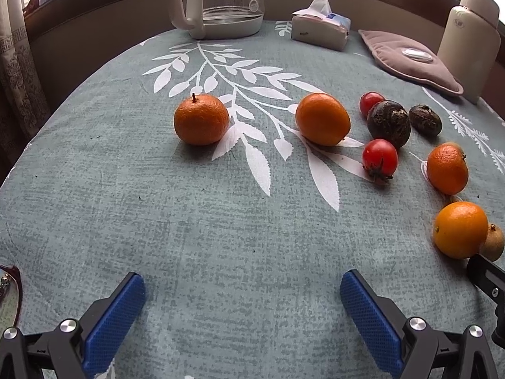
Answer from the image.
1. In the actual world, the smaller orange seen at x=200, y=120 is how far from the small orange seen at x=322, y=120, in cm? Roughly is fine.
8
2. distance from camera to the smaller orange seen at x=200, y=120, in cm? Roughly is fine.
15
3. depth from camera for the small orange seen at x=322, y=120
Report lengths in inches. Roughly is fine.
6
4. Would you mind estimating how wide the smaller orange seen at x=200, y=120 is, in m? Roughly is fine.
0.04
